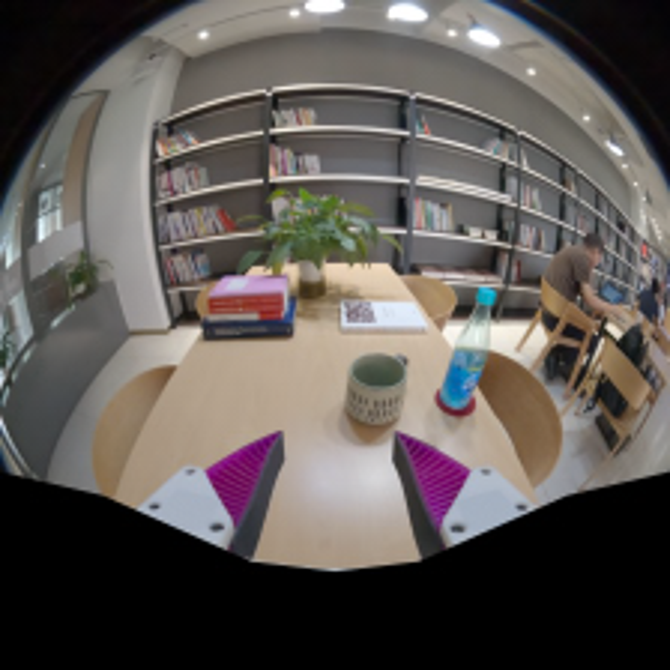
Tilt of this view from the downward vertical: 59°
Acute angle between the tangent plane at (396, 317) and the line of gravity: 90°
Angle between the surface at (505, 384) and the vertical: 18°
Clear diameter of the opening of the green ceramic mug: 9 cm
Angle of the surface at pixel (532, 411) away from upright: 27°
